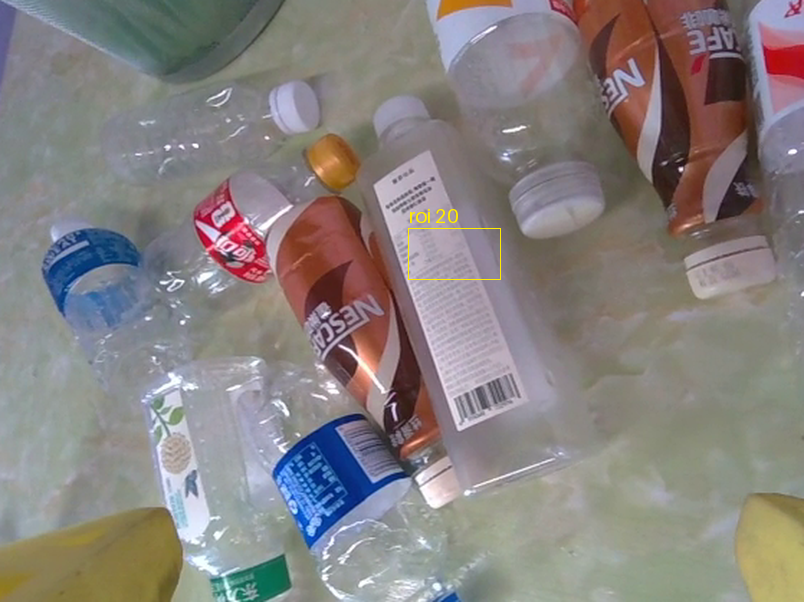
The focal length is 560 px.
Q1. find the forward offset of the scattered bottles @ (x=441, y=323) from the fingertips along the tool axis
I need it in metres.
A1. 0.146

